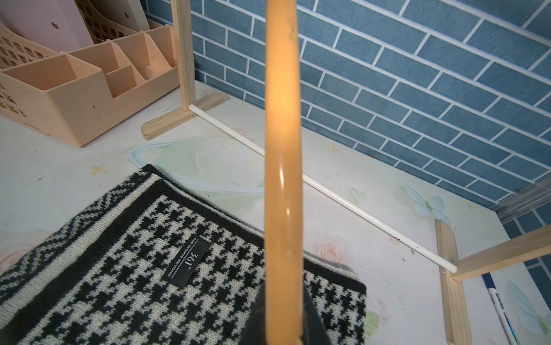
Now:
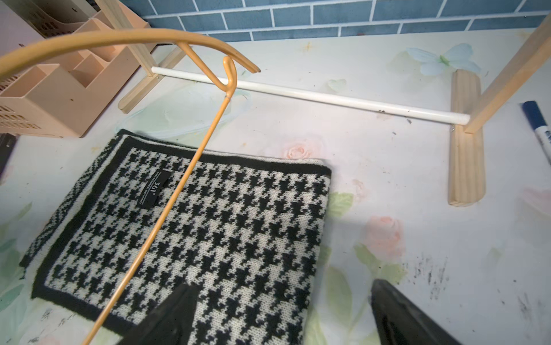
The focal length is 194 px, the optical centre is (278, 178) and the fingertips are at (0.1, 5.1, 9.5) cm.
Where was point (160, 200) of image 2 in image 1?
[195, 278]
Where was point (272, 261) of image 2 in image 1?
out of view
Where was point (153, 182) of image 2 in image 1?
[189, 252]
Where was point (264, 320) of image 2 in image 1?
out of view
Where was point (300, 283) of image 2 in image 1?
out of view
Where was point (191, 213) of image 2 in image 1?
[233, 306]
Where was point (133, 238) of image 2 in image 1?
[155, 326]
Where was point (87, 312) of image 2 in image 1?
out of view
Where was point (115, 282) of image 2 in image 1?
out of view
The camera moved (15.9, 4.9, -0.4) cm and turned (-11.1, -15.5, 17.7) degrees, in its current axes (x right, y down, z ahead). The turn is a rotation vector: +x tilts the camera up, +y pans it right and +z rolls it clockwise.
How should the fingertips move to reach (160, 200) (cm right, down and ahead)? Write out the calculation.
Match in image 1: (195, 278)
Lens distortion: small
Without the rotation = (195, 278) rotated by (11.1, 15.5, -17.7) degrees = (279, 241)
Parallax in x = 279 - 160 = 119 px
Pixels from centre = 279 - 278 = 1 px
Depth = (focal length * move right - pixels from centre * move ahead) / parallax = (194 * 15.9 - 1 * (-0.4)) / 119 = (3084.6 - (-0.4)) / 119 = 3085 / 119 = 25.9 cm
Right of the camera ≈ -15.7 cm
Down from the camera ≈ 2.7 cm
Offset = (right, down, depth) - fingertips = (-15.7, 2.7, 25.9) - (0.1, 5.1, 9.5) = (-15.8, -2.4, 16.4) cm
Between the fingers? no
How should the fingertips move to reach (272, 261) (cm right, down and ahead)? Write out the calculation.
Match in image 1: out of view, so can't triangulate
Depth by eye ≈ 20.6 cm
Right of the camera ≈ -0.6 cm
Down from the camera ≈ 8.1 cm
Offset = (right, down, depth) - fingertips = (-0.6, 8.1, 20.6) - (0.1, 5.1, 9.5) = (-0.7, 3.0, 11.1) cm
Between the fingers? no
